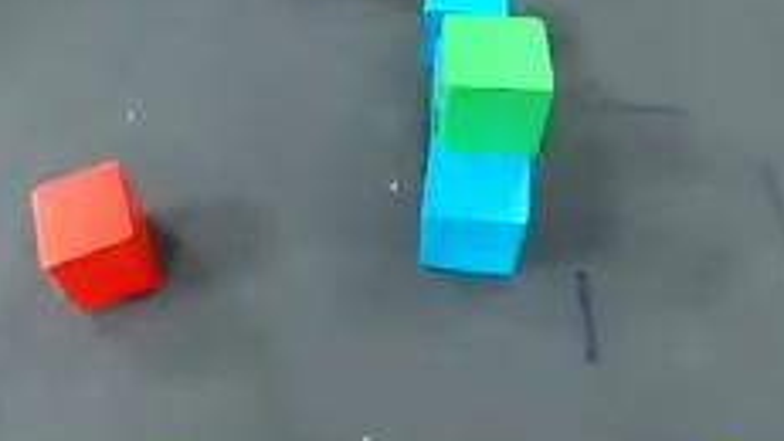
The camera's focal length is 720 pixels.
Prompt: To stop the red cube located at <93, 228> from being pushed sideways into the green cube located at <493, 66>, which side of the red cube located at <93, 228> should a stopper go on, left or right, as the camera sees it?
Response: right

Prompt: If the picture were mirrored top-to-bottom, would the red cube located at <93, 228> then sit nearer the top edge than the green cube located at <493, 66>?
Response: yes

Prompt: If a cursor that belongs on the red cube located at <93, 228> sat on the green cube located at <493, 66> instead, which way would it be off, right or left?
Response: right

